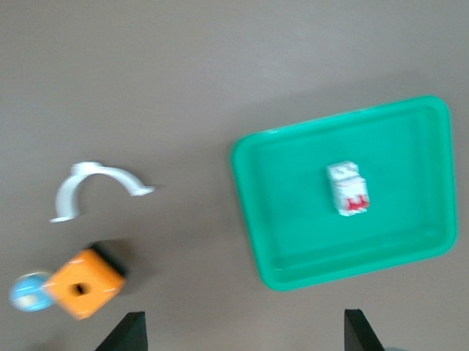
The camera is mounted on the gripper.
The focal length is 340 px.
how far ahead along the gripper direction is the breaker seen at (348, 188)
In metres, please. 0.324 m.
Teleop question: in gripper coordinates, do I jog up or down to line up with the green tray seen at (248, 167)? Up.
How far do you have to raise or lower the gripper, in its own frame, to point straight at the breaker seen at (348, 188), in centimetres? Up by 3.0 cm.
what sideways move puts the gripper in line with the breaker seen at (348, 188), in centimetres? Right by 13.0 cm.
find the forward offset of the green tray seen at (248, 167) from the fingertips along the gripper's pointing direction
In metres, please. 0.363 m.
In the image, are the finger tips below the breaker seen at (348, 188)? Yes.
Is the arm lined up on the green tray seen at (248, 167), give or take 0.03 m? No.
